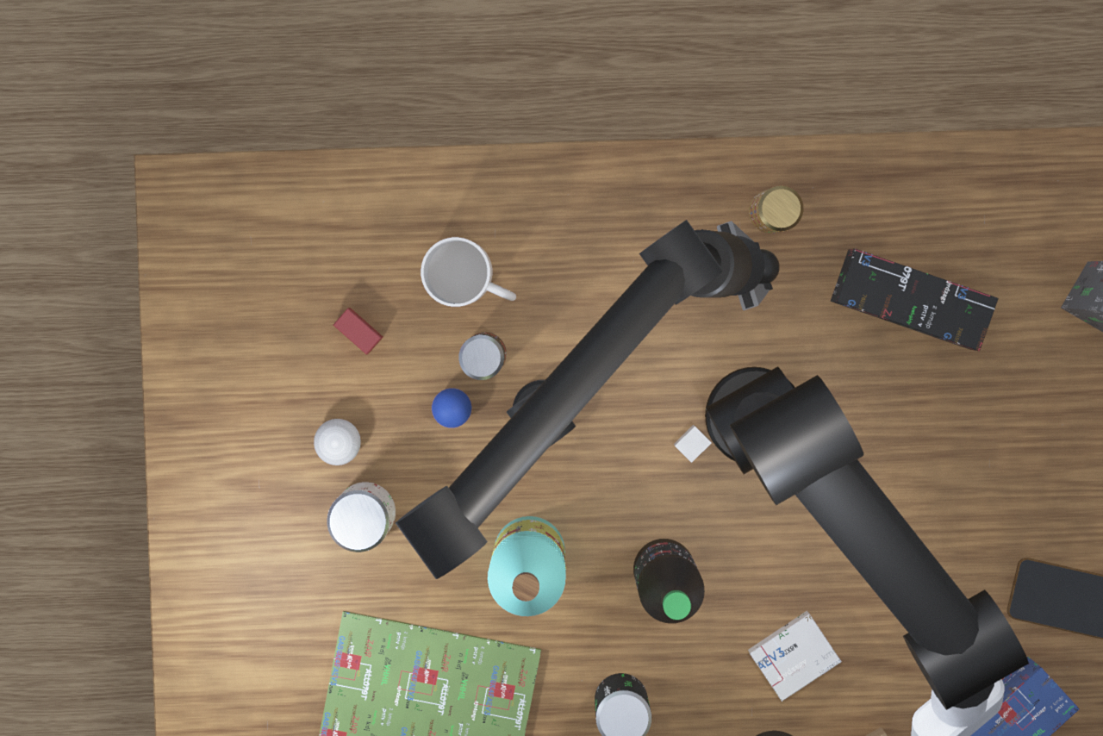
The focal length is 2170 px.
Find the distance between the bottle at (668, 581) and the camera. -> About 2.46 m from the camera.
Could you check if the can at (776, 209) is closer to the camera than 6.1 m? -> Yes
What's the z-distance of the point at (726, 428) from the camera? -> 2.54 m.
